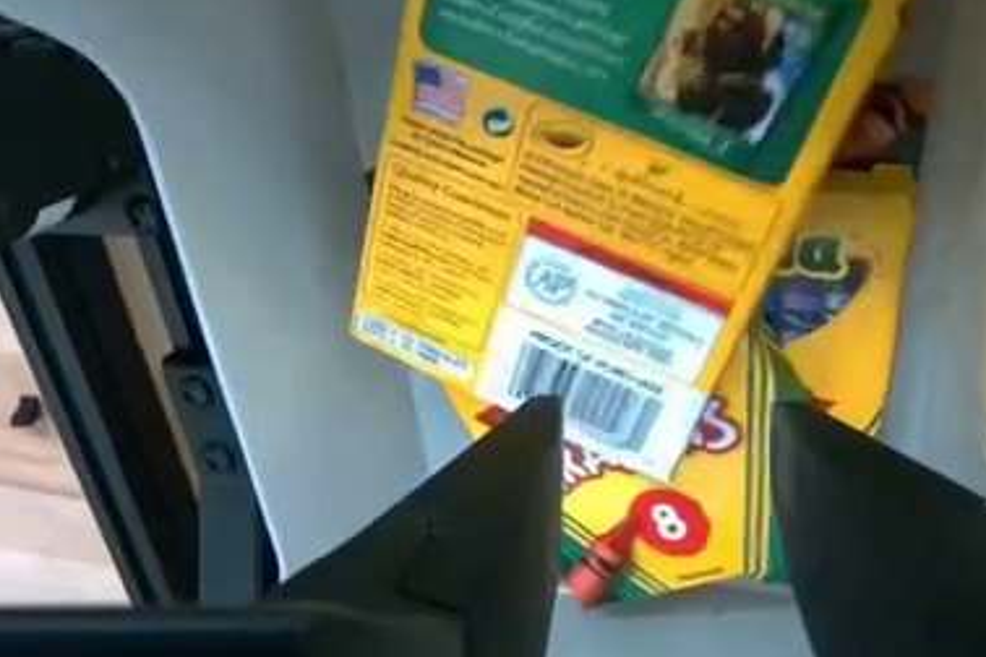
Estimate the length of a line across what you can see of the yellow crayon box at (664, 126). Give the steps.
Actual size ≈ 7.8 cm
Edge pixels: (408, 3), (810, 196)
Apparent size = √((810 − 408)² + (196 − 3)²) = 446 px
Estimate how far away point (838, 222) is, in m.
0.157
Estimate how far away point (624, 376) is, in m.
0.163
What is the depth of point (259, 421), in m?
0.164
